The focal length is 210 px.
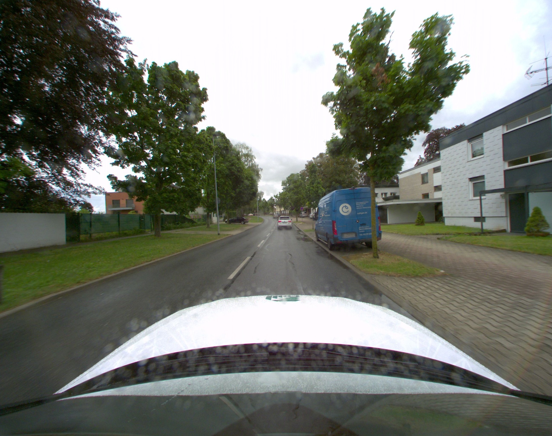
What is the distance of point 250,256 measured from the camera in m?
8.23

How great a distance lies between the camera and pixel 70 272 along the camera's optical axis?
5712 mm

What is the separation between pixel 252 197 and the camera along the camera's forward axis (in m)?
35.1

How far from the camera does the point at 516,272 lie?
457cm

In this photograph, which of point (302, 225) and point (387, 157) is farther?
point (302, 225)

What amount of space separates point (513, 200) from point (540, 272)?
11.4 meters

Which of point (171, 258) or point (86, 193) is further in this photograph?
point (86, 193)

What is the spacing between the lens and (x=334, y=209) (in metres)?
8.41

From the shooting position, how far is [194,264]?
7.16 m

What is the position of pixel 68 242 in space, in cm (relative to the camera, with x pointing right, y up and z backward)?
(-1335, -163, -1304)

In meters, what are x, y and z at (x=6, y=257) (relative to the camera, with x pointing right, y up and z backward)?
(-11.17, -1.66, -8.45)

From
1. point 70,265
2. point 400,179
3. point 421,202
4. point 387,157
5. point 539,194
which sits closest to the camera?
point 387,157

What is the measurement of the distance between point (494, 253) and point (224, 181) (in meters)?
22.7

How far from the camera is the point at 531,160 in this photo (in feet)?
41.0

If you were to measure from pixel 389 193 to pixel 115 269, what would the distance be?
5386cm

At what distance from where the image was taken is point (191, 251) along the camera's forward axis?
10.2 metres

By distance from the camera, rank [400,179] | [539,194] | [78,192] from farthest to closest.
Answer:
1. [400,179]
2. [78,192]
3. [539,194]

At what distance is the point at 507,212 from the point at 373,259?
1253 cm

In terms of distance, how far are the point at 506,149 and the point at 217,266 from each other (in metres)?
17.4

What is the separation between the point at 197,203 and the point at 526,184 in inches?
821

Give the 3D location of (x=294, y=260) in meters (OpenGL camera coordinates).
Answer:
(0.52, -1.55, -7.37)

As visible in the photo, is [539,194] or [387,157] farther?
[539,194]

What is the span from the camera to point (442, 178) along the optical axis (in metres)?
17.2
